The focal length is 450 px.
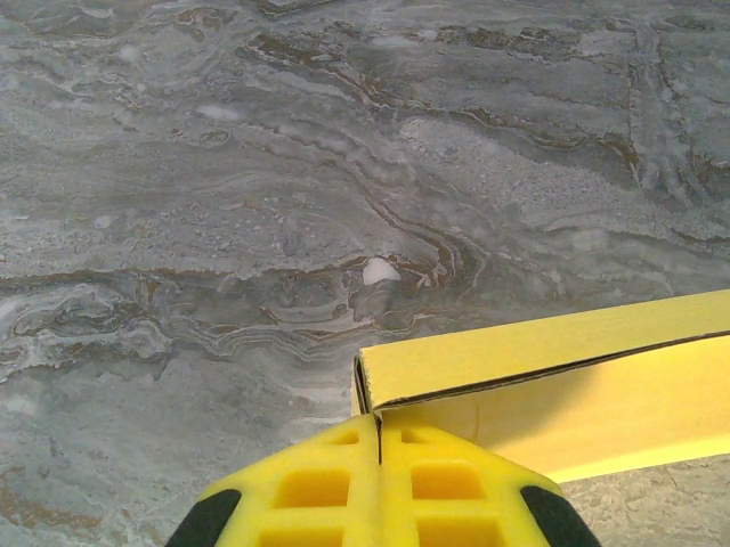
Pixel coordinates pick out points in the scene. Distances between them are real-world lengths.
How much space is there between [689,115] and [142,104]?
0.41m

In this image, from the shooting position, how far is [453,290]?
0.26m

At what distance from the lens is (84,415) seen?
0.23 metres

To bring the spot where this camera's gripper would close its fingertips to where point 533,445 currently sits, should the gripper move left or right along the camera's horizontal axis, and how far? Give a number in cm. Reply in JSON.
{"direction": "right", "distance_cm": 3.5}

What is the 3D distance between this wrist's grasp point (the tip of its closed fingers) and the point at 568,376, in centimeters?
4.3

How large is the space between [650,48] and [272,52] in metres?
0.32

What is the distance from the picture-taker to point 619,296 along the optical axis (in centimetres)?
25.9

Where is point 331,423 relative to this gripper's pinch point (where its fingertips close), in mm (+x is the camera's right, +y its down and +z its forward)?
(-21, 40, 132)

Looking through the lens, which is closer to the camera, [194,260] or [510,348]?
[510,348]

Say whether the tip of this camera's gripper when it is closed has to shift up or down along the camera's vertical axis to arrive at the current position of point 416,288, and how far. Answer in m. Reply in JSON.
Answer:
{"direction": "up", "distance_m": 0.026}

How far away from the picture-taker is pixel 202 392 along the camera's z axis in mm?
233

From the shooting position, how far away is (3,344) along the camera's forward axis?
0.802ft

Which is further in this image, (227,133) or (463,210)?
(227,133)

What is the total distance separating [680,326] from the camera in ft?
0.33

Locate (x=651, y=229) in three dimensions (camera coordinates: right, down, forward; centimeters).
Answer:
(17.9, -2.8, 28.2)

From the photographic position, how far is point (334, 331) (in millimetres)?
249

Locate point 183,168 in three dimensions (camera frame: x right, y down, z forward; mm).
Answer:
(-129, -73, 306)

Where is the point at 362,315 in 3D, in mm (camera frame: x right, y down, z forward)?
(-5, 23, 254)

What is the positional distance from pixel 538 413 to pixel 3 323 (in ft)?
0.95

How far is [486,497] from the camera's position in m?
0.06

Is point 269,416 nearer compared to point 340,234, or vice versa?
point 269,416

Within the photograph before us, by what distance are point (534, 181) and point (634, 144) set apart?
0.283ft

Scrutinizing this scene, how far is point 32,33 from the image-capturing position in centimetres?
37.8

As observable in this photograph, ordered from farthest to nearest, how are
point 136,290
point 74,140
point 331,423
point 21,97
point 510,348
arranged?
1. point 21,97
2. point 74,140
3. point 136,290
4. point 331,423
5. point 510,348

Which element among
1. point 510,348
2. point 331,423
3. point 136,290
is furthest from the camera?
point 136,290

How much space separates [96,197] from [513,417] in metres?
0.30

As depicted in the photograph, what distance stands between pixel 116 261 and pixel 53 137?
0.422ft
